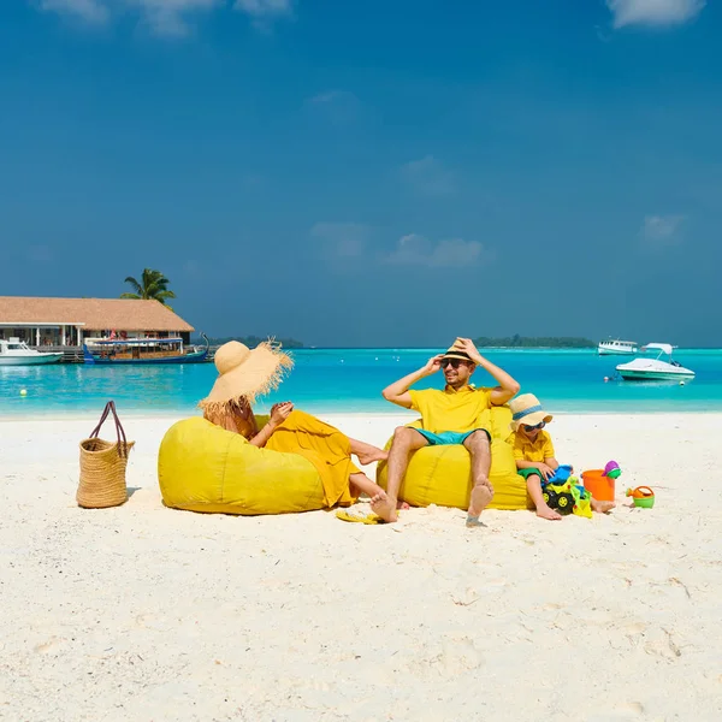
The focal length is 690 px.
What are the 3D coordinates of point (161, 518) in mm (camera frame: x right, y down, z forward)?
(-1411, 1112, 4859)

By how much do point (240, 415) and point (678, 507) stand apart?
340 centimetres

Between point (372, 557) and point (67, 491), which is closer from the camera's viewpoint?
point (372, 557)

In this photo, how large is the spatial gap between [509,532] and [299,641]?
2002 mm

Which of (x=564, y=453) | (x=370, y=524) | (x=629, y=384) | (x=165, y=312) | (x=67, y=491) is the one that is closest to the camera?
(x=370, y=524)

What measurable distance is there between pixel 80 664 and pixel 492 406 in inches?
151

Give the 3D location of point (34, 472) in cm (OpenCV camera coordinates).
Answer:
(-319, 109, 670)

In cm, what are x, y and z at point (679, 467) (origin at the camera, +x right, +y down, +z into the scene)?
(324, 108, 698)

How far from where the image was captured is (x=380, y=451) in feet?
17.3

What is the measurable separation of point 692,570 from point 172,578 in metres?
2.76

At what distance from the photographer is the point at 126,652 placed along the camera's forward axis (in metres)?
2.73

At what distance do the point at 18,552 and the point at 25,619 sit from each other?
1.12 m

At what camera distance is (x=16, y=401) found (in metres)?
19.8

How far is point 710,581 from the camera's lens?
350cm

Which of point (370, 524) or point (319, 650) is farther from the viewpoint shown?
point (370, 524)

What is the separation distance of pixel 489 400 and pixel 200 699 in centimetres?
369

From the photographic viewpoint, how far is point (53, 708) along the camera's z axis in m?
2.33

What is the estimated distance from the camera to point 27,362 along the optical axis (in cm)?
4038

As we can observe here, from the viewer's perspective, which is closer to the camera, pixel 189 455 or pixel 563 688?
pixel 563 688

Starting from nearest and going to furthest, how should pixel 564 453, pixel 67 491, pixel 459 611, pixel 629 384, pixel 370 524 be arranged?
pixel 459 611
pixel 370 524
pixel 67 491
pixel 564 453
pixel 629 384

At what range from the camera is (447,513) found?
16.1 feet

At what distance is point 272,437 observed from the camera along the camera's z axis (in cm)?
519

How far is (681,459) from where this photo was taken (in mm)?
7508
